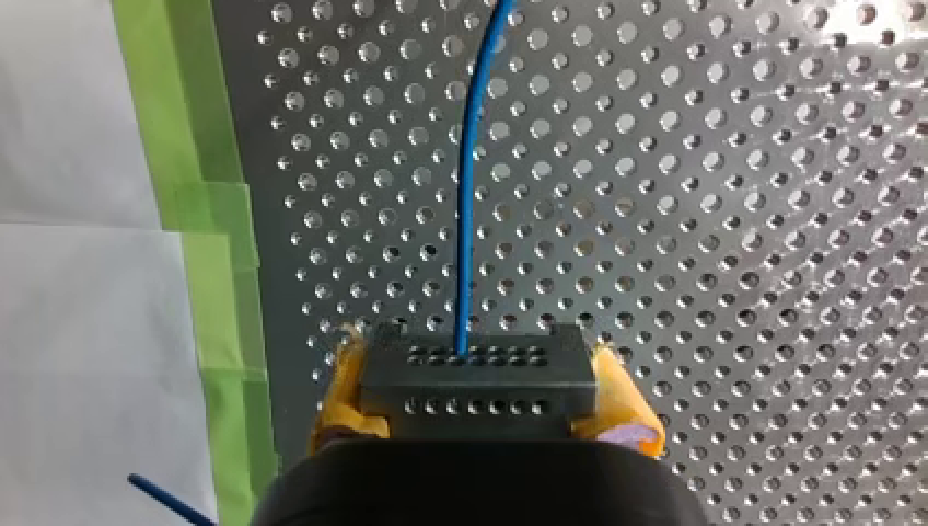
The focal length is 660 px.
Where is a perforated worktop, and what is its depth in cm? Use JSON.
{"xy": [712, 220], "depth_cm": 32.1}
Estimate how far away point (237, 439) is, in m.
0.40
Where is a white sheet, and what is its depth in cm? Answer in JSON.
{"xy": [77, 272], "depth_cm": 37.5}
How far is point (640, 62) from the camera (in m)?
0.30
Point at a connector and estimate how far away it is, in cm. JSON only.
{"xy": [480, 373], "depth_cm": 11.6}
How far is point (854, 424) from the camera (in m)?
0.35
